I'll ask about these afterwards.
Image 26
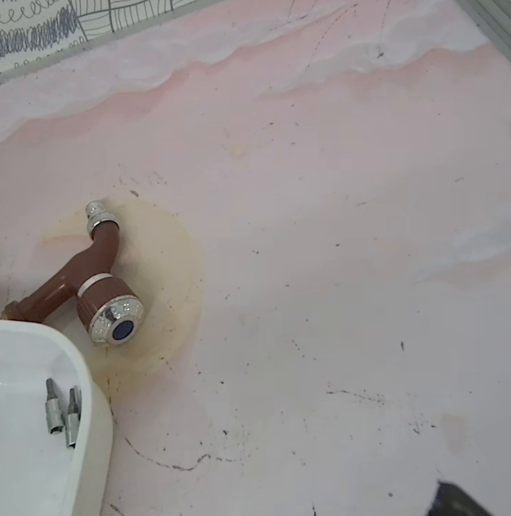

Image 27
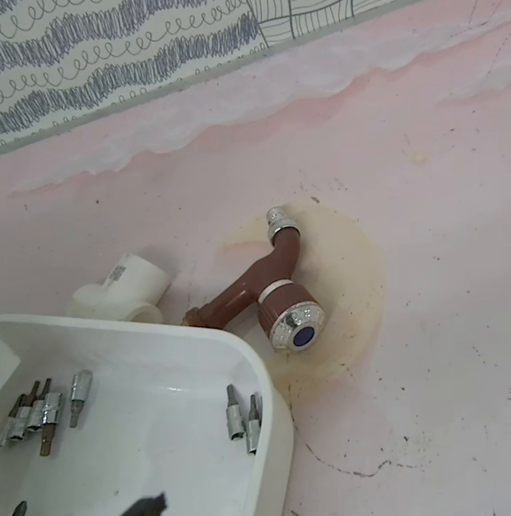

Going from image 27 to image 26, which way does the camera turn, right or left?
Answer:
Right.
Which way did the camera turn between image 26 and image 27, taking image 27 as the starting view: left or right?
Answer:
Right.
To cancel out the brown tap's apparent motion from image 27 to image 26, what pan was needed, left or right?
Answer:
Left.
